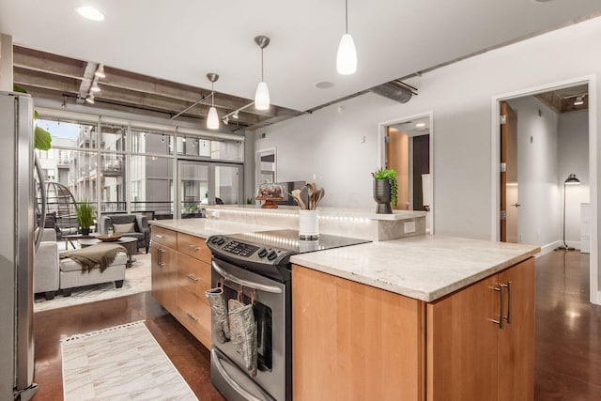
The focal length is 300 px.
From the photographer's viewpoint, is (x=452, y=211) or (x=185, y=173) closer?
(x=452, y=211)

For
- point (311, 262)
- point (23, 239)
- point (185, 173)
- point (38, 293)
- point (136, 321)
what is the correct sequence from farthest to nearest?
point (185, 173) > point (38, 293) > point (136, 321) > point (23, 239) > point (311, 262)

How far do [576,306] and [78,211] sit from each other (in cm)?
690

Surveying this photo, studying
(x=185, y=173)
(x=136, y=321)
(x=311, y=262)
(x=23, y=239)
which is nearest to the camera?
(x=311, y=262)

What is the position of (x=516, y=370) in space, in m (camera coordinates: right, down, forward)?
(0.96, 0.76, 1.32)

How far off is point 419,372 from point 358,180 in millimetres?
4537

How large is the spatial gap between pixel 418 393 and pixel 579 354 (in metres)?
2.20

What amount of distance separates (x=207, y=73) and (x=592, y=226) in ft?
14.8

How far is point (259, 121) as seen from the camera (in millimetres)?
7551

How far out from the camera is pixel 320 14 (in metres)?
2.33

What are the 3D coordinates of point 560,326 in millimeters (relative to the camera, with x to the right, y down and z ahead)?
(2302, 1116, 2625)

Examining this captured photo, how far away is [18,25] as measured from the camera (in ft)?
8.04

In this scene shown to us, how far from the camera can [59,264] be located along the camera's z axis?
11.2 feet

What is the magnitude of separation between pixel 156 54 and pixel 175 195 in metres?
4.80

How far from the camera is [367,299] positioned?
1038 mm

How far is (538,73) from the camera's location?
11.0 feet

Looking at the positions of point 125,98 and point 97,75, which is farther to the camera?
point 125,98

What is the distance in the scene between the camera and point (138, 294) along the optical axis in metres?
3.55

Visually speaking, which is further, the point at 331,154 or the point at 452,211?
the point at 331,154

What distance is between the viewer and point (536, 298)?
331 centimetres

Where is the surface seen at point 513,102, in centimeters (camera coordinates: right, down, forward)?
(333, -153, 463)

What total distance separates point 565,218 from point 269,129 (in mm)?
7001

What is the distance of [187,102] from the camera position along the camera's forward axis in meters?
6.52
